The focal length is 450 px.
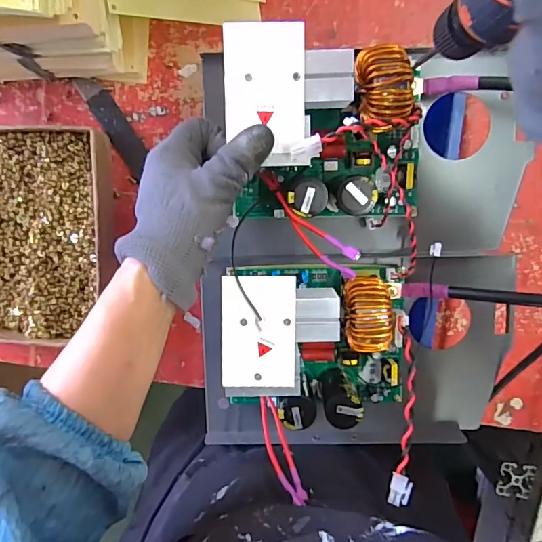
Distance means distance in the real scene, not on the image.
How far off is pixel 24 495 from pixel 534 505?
53.9 centimetres

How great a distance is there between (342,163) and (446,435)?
0.855ft

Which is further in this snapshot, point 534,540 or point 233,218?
point 534,540

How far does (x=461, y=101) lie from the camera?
361mm

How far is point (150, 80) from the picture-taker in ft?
1.452

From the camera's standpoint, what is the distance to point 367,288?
13.43 inches

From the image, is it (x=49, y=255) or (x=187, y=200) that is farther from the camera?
(x=49, y=255)

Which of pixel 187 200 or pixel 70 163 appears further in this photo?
pixel 70 163

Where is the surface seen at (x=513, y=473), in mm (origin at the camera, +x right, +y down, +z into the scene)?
(278, 231, 522)

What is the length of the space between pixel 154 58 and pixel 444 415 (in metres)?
0.441

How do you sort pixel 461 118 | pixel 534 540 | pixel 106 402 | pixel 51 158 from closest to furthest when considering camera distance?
pixel 106 402
pixel 461 118
pixel 51 158
pixel 534 540

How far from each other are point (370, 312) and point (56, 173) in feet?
1.029

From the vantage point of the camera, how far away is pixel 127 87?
443 millimetres

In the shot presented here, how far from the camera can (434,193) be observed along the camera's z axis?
1.248 ft

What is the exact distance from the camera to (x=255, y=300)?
12.25 inches

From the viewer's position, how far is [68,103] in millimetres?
447

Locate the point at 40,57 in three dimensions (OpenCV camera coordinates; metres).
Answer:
(-0.197, -0.183, 0.376)

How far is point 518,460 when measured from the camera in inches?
21.00

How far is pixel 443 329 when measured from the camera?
0.484 meters

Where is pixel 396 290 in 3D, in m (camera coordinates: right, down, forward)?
(0.105, 0.017, 0.376)

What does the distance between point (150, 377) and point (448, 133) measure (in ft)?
0.981

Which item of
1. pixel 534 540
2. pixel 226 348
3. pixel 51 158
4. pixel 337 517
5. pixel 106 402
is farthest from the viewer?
pixel 534 540

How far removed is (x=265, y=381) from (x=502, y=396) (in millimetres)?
320
